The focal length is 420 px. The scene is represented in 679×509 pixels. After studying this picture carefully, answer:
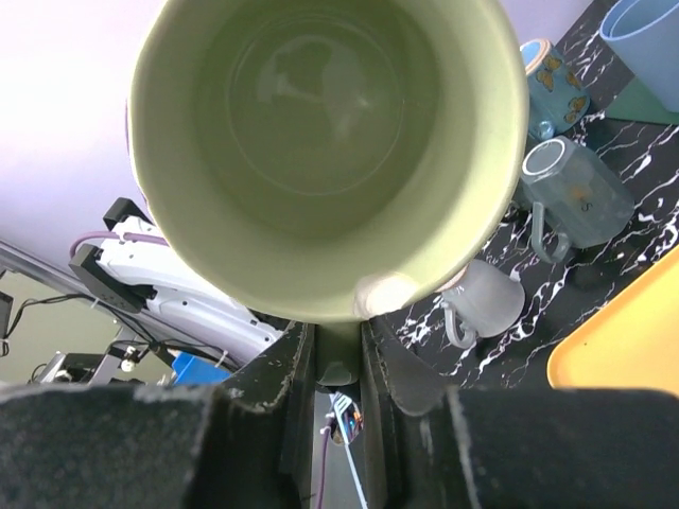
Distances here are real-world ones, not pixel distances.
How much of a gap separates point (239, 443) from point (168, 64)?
88mm

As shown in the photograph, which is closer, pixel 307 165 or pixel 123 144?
pixel 307 165

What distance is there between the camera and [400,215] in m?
0.138

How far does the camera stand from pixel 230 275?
0.109 meters

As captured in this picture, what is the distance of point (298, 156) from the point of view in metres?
0.148

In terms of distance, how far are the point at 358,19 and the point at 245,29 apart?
34 millimetres

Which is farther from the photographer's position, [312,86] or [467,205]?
[312,86]

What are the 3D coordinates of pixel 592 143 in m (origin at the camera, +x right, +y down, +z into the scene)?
(0.328, -0.152, 0.542)

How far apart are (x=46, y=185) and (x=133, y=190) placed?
0.445ft

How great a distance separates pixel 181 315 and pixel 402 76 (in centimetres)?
45.5

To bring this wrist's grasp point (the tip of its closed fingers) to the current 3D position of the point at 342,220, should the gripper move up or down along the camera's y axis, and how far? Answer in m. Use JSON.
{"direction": "up", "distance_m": 0.033}

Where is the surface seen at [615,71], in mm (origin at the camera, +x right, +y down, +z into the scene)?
(386, -266, 582)

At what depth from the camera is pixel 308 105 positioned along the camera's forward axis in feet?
0.470

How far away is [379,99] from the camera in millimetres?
142

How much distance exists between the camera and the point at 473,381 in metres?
0.484

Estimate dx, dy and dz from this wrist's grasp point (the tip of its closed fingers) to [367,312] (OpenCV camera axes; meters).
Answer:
(0.008, -0.005, -0.033)

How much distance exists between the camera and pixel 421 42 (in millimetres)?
118

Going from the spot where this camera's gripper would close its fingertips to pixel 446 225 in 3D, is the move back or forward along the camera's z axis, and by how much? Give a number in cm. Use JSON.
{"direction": "back", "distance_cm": 3.0}

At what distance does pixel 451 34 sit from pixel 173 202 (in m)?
0.082

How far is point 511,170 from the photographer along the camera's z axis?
0.330ft

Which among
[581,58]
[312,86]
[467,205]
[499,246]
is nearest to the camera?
[467,205]

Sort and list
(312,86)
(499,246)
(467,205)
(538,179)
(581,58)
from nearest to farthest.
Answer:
(467,205), (312,86), (538,179), (499,246), (581,58)

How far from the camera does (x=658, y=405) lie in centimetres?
3.3

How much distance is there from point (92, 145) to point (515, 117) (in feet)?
2.488

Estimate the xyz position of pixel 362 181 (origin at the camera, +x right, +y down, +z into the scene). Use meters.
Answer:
(0.007, -0.028, 0.151)

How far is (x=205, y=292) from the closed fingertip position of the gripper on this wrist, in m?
0.322

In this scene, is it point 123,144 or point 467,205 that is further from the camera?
point 123,144
